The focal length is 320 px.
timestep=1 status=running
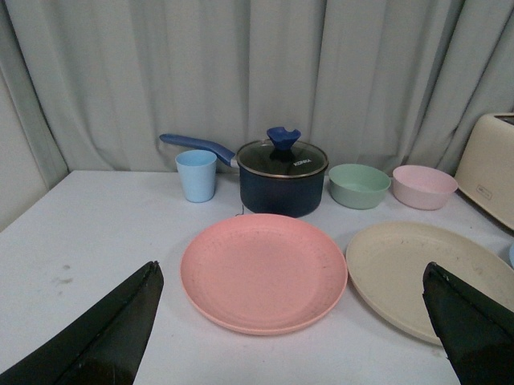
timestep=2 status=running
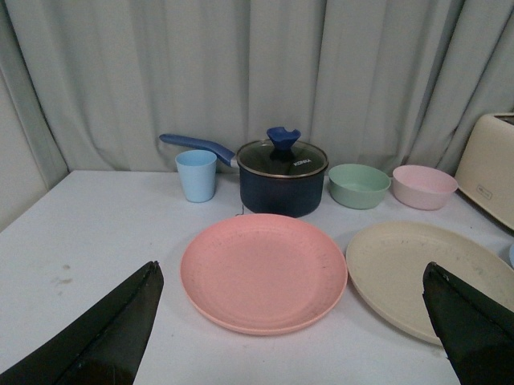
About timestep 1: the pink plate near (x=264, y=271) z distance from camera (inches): 18.1
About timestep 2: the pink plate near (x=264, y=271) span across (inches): 8.6
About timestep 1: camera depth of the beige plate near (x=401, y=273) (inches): 17.9
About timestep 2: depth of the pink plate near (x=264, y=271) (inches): 18.1
